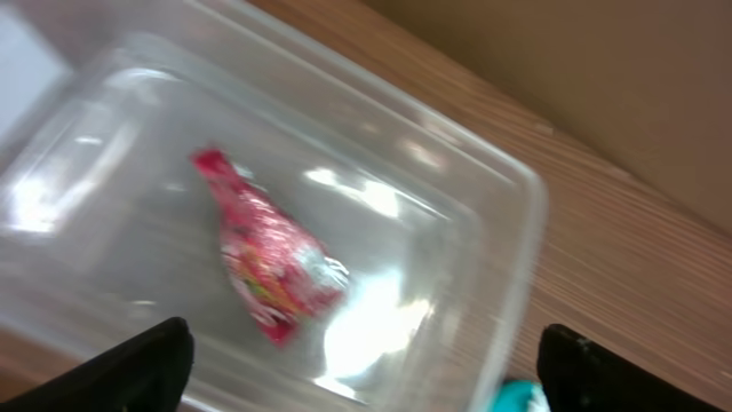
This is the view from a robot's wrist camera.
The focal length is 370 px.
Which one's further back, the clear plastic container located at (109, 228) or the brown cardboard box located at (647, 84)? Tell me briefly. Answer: Looks like the brown cardboard box.
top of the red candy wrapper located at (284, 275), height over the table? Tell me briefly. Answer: It reaches 0.031 metres.
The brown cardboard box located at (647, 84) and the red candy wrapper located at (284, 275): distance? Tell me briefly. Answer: Roughly 0.313 metres in a straight line.
